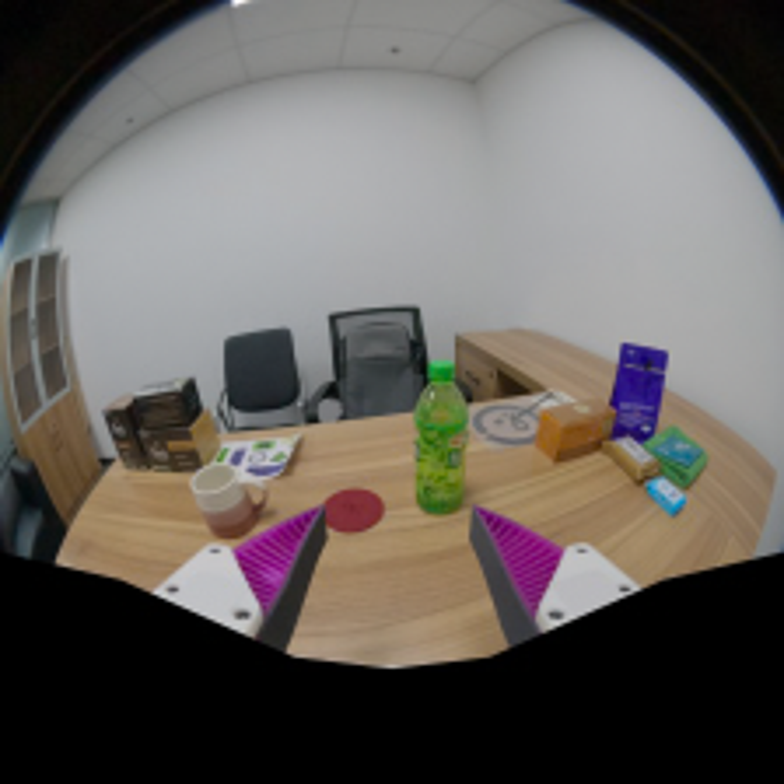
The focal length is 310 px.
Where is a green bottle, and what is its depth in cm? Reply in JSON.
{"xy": [442, 442], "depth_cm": 34.7}
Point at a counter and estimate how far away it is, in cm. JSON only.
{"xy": [421, 579], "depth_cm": 29.1}
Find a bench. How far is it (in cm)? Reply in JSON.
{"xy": [386, 589], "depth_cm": 27.9}
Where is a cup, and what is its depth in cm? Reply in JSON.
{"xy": [225, 498], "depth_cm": 32.7}
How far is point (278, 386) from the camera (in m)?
1.423
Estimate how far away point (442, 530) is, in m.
0.361
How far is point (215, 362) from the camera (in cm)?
161.7
